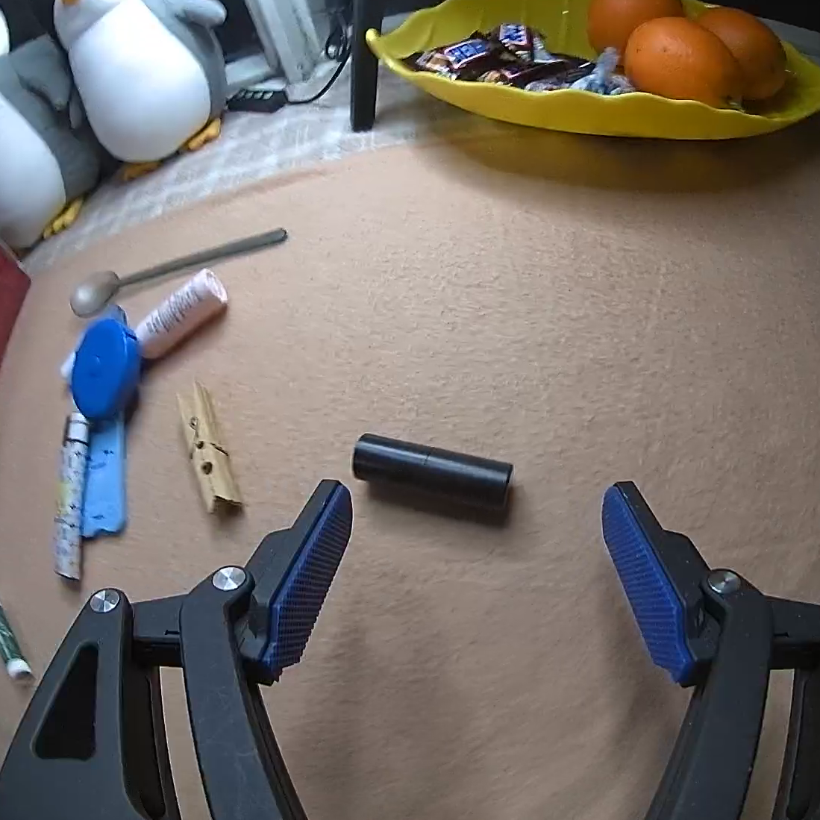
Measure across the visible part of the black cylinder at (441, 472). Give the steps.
True span ≈ 5.2 cm
Edges: (354, 453), (508, 488)
Span in pixels = sqrt((508 - 354)^2 + (488 - 453)^2) = 158 px
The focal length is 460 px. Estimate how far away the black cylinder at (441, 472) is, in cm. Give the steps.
Depth = focal length * true span / span in pixels = 460 * 5.2 / 158 = 15.1 cm
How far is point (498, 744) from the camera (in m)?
0.112
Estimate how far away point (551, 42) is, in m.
0.286
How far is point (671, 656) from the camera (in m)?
0.065
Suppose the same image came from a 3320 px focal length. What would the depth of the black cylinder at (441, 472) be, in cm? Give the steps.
Depth = focal length * true span / span in pixels = 3320 * 5.2 / 158 = 109.3 cm
